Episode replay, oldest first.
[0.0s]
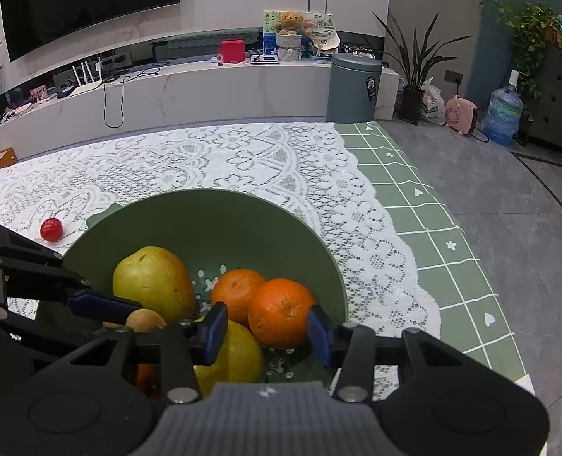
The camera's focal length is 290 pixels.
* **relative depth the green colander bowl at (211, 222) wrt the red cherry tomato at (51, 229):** -42 mm
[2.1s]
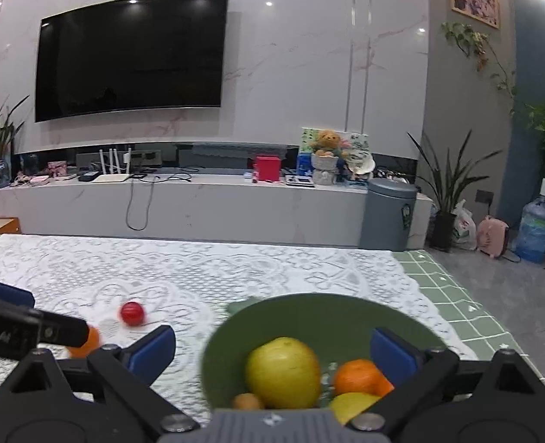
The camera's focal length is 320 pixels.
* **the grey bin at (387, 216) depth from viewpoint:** 1459 mm
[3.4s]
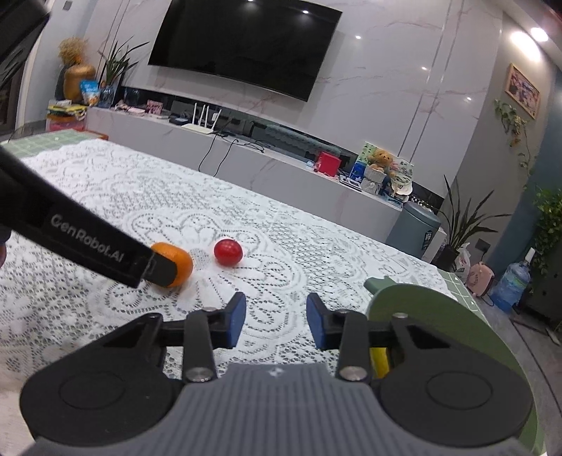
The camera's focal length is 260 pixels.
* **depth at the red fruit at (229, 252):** 283 mm
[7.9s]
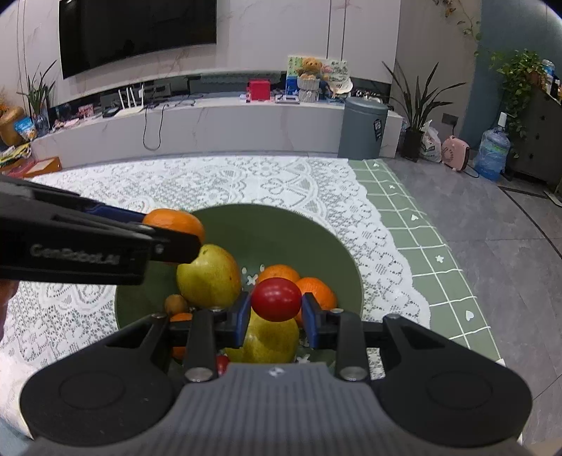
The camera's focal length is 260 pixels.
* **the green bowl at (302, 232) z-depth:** 263 mm
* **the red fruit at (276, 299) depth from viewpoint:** 141 mm
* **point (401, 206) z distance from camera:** 435 mm
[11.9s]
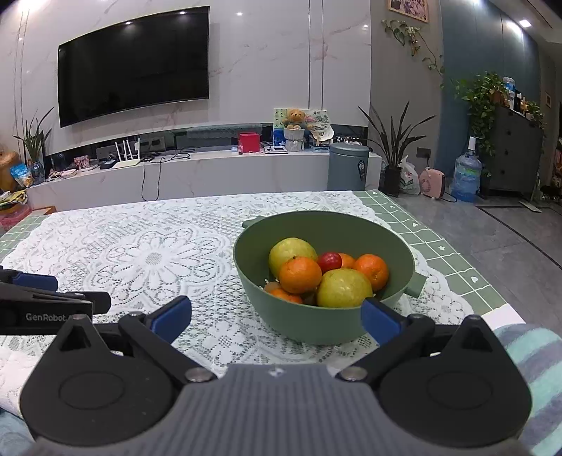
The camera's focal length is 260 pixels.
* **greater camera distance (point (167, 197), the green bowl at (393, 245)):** point (167, 197)
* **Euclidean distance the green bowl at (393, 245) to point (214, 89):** 1751 mm
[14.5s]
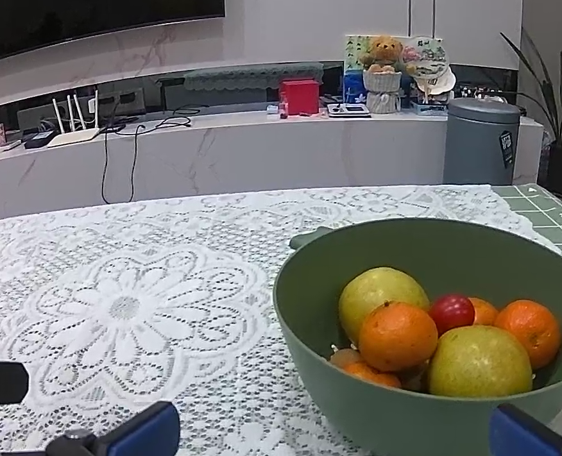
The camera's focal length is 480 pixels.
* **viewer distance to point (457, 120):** 1488 mm
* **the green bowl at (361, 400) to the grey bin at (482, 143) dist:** 1433 mm
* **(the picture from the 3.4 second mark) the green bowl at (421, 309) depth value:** 222 mm
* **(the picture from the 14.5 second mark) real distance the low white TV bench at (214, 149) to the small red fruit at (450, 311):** 1479 mm
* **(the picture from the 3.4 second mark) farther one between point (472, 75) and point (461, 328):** point (472, 75)
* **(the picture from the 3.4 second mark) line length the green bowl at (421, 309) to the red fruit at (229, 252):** 210 mm
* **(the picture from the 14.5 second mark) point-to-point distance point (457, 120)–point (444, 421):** 1462 mm
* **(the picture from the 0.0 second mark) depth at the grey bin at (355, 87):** 1224 mm
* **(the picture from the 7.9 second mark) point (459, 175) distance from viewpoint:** 1588 mm
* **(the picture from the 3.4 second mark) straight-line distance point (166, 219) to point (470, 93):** 2111 mm
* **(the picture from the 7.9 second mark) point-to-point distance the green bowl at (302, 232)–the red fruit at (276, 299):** 131 mm
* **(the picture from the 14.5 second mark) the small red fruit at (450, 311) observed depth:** 290 mm
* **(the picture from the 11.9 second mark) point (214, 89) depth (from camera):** 1598 mm
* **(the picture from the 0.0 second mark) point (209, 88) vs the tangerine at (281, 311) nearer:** the tangerine at (281, 311)
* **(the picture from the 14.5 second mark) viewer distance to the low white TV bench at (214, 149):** 1689 mm
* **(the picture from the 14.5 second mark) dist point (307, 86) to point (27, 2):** 1191 mm
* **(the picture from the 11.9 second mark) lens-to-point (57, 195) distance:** 1471 mm
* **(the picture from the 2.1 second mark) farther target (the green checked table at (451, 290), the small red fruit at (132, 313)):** the green checked table
